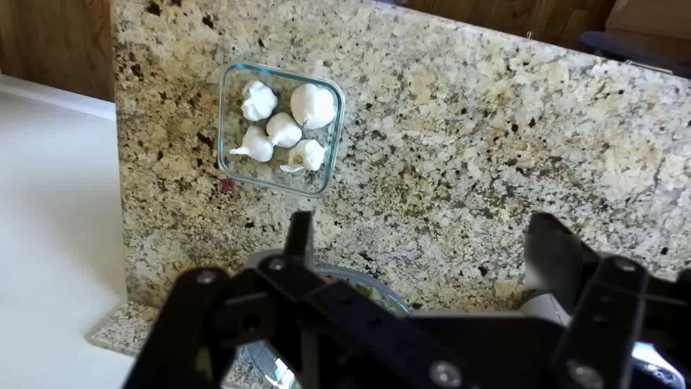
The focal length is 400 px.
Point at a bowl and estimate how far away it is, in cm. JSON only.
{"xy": [305, 182], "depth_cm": 61.7}
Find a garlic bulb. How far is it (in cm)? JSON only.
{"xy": [305, 154], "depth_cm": 55.1}
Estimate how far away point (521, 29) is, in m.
1.274
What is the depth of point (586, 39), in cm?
72.6
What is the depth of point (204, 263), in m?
0.729
